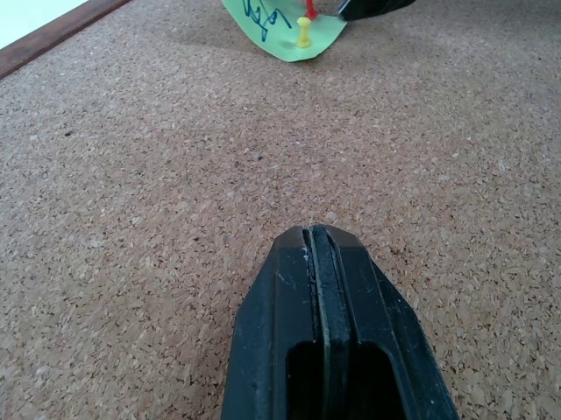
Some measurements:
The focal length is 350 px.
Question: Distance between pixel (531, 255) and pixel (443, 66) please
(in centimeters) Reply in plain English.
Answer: About 10.4 centimetres.

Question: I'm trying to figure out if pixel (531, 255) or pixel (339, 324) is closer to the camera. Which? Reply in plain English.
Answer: Pixel (339, 324), it seems.

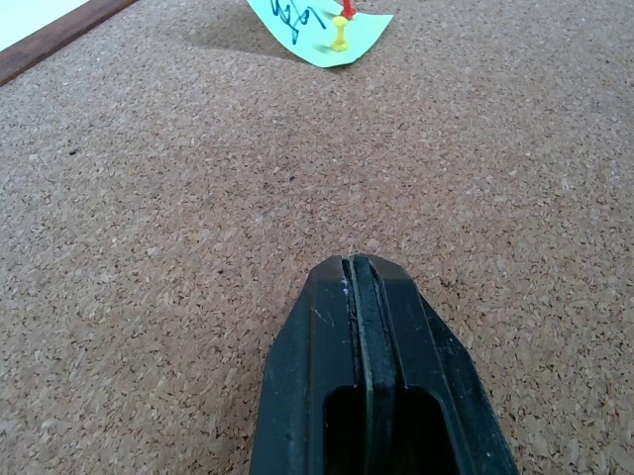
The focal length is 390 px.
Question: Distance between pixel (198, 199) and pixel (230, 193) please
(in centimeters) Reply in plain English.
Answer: About 1.0 centimetres.

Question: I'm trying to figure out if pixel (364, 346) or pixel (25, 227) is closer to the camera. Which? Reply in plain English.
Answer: Pixel (364, 346), it seems.

